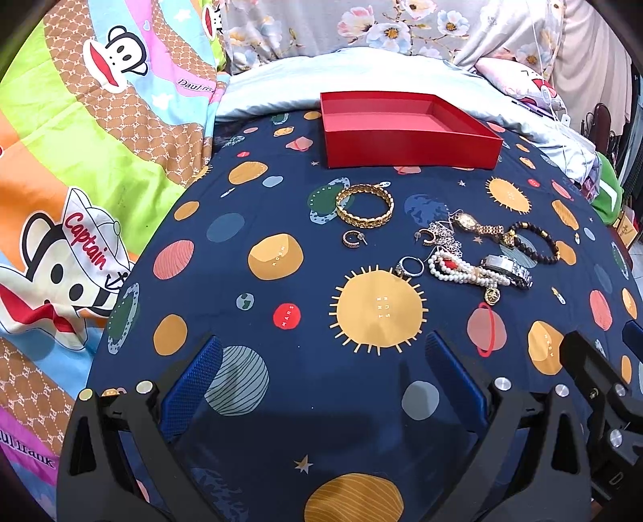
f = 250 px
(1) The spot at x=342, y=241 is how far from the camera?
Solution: 20.9 cm, roughly.
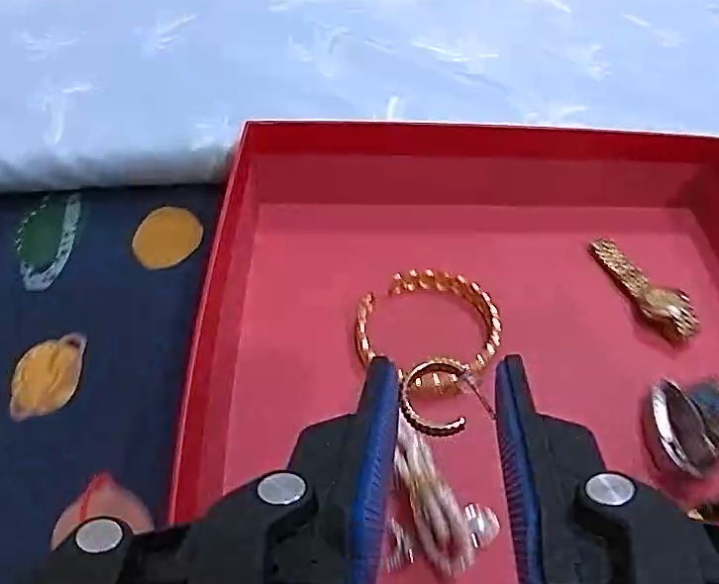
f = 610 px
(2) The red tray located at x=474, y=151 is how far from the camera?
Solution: 26.9 cm, roughly.
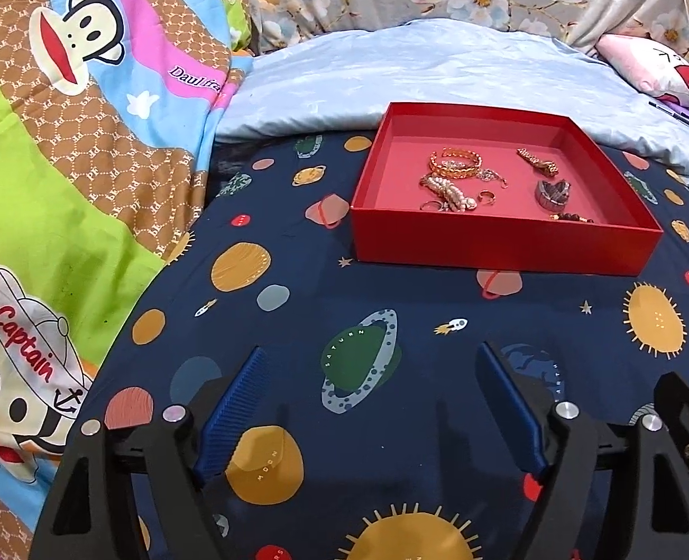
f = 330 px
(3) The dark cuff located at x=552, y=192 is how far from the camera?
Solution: 25.9 cm, roughly.
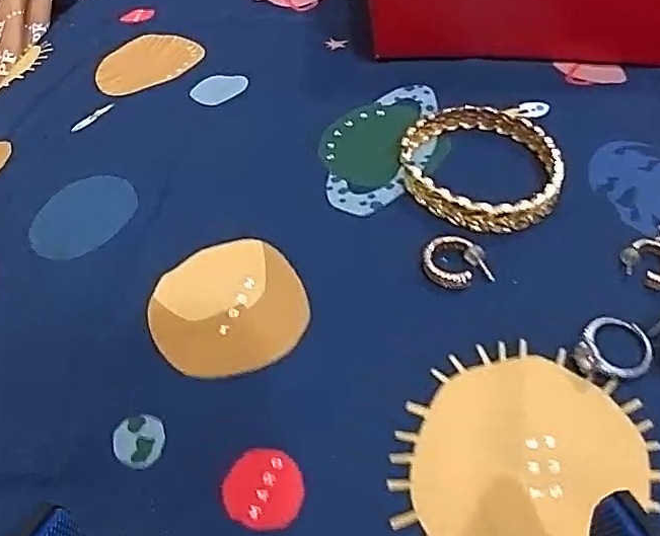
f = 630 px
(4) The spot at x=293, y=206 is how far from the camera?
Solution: 20.4 cm, roughly.
